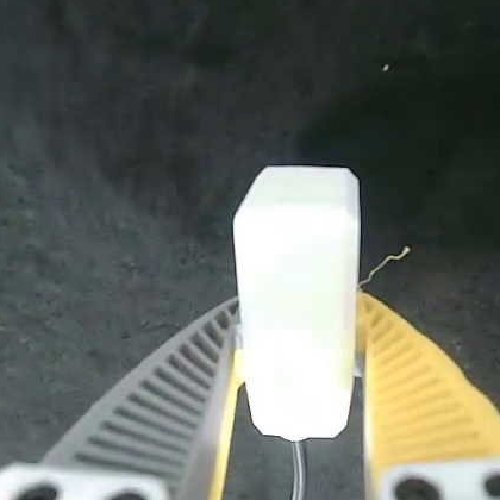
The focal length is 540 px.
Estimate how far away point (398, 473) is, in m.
0.077
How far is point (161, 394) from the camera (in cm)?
9.4
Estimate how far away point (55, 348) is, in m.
0.156
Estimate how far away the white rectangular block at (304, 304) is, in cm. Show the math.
Actual span ≈ 2.2 cm
Edge pixels: (238, 304), (355, 304)
Apparent span = 355 - 238 = 117 px
Distance = focal length × actual span / apparent span = 540 × 2.2 / 117 = 10.2 cm
